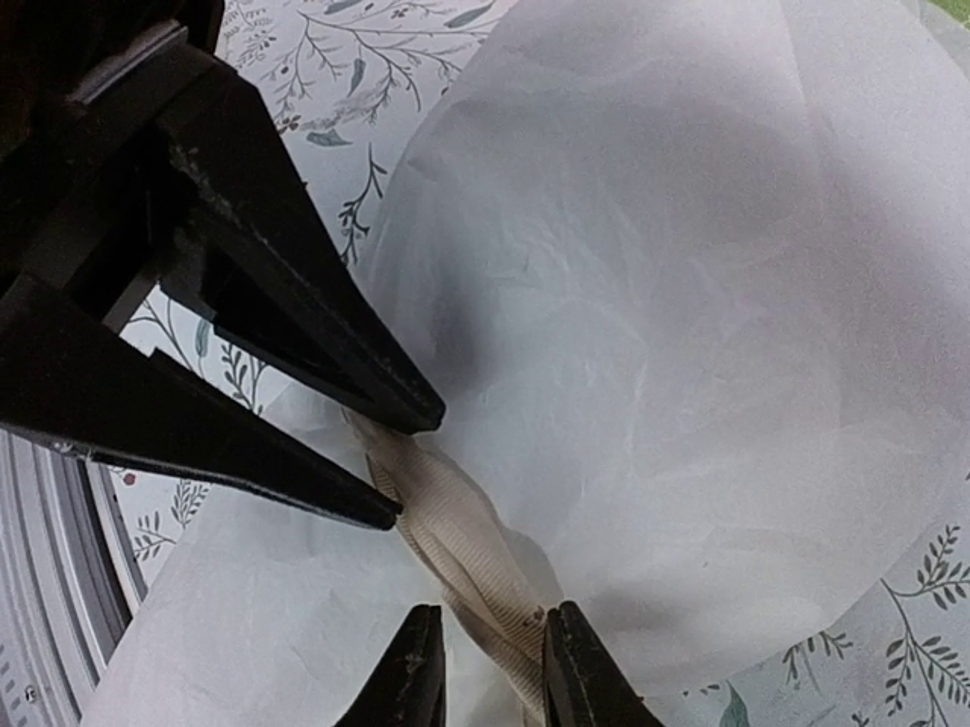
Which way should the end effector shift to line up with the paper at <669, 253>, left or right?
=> right
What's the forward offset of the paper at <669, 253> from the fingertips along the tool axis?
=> 3.5 cm
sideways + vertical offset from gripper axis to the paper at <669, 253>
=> right by 3.5 cm / up by 6.5 cm
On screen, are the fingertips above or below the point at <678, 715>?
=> above
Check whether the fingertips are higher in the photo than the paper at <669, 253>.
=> no
